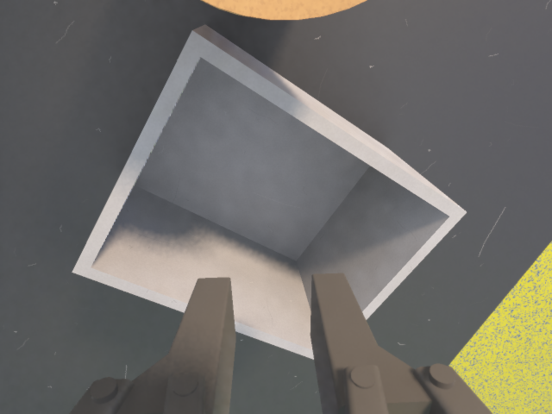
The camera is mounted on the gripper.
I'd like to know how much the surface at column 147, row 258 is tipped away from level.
90°
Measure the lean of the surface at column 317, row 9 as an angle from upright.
90°
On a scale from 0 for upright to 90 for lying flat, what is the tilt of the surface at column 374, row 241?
0°
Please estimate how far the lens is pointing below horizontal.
61°
